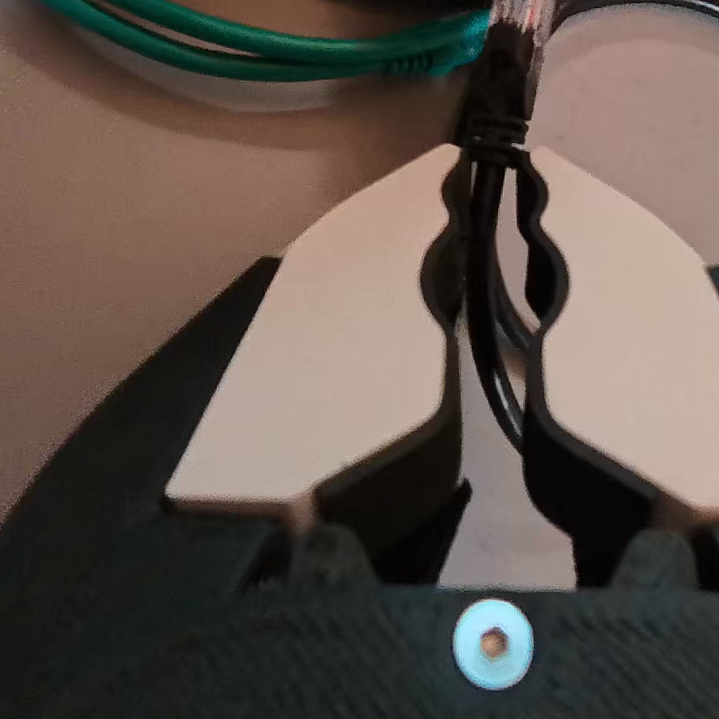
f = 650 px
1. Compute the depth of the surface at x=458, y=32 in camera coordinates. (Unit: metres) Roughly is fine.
Estimated at 0.16 metres.
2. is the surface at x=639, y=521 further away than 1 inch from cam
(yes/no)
Yes.
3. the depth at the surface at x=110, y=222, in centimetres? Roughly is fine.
Looks like 17 centimetres.
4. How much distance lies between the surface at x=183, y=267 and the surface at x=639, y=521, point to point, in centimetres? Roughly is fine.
Somewhere around 13 centimetres.
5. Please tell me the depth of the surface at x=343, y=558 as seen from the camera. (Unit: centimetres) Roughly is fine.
7 centimetres from the camera.
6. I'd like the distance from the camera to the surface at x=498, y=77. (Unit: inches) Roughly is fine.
Depth: 5 inches.
